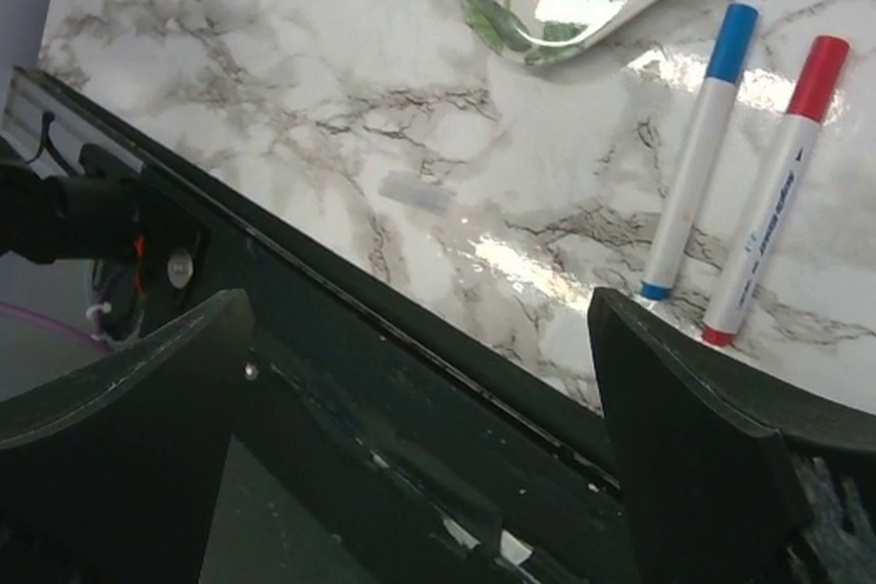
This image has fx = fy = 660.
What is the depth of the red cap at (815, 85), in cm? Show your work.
True span ~ 2.9 cm
Edges: (805, 115), (834, 37)
Span in the image = sqrt((834 - 805)**2 + (115 - 37)**2) = 83 px
Depth = focal length * true span / span in the image = 660 * 2.9 / 83 = 23.1 cm
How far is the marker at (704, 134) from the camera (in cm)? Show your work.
True span ~ 12.1 cm
Edges: (653, 298), (745, 6)
Span in the image = sqrt((745 - 653)**2 + (298 - 6)**2) = 306 px
Depth = focal length * true span / span in the image = 660 * 12.1 / 306 = 26.1 cm
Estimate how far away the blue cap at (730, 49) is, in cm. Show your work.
True span ~ 2.9 cm
Edges: (721, 79), (745, 6)
Span in the image = sqrt((745 - 721)**2 + (79 - 6)**2) = 77 px
Depth = focal length * true span / span in the image = 660 * 2.9 / 77 = 24.9 cm
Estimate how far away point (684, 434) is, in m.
0.09
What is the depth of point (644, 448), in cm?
10.6
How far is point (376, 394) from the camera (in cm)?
36.8
